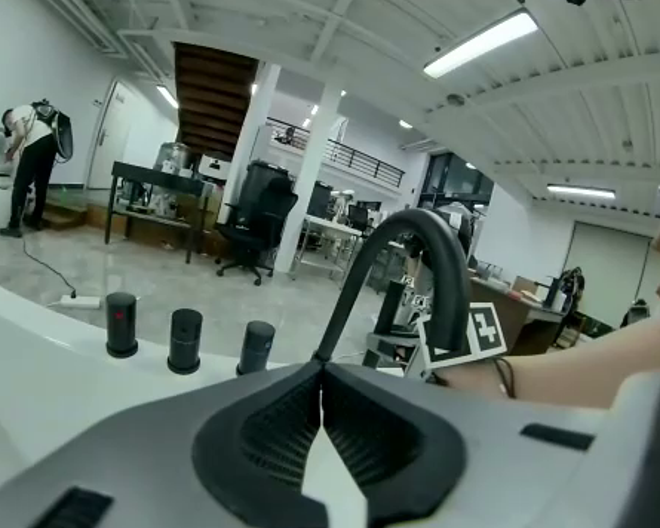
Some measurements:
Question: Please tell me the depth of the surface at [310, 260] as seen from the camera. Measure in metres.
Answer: 2.96

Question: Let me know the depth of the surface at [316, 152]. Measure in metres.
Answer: 2.64

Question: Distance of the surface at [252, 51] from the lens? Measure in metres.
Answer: 2.04

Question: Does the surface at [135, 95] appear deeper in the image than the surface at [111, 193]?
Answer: Yes

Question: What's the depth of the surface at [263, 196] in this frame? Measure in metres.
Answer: 2.56

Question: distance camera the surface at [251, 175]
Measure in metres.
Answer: 2.81

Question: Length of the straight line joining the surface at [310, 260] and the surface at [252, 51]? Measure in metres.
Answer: 2.87

